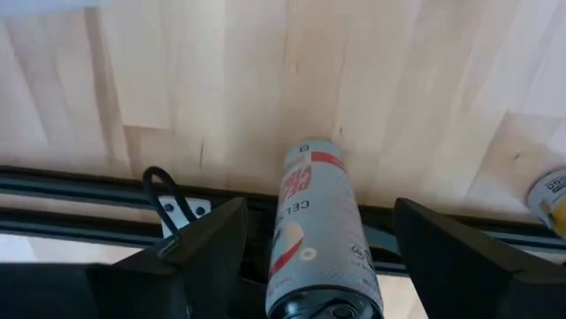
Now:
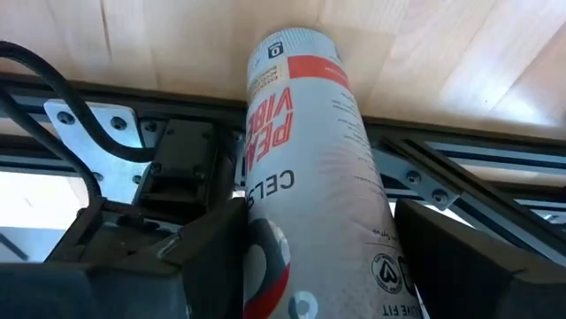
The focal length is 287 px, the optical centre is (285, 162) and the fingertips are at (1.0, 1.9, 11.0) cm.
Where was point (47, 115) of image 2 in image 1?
[161, 205]
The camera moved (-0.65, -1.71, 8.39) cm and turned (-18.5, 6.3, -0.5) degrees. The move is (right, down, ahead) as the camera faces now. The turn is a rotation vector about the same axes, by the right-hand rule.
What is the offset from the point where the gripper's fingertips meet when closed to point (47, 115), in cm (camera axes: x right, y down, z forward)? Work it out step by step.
Same point in image 1: (161, 205)
Lens distortion: small
With the camera's turn undone = (161, 205) rotated by (18.5, -6.3, 0.5) degrees = (121, 110)
Parallax in x = 121 − 47 = 74 px
Pixels from centre = 121 − 285 = -164 px
Depth = (focal length × move right − pixels from centre × move ahead) ÷ parallax = (287 × (-0.65) − (-164) × 8.39) ÷ 74 = (-186.55 − (-1375.96)) ÷ 74 = 1189.41 ÷ 74 = 16.1 cm
Right of the camera ≈ -13.5 cm
Down from the camera ≈ -2.7 cm
Offset = (right, down, depth) − fingertips = (-13.5, -2.7, 16.1) − (1.0, 1.9, 11.0) = (-14.5, -4.6, 5.1) cm
Between the fingers? no
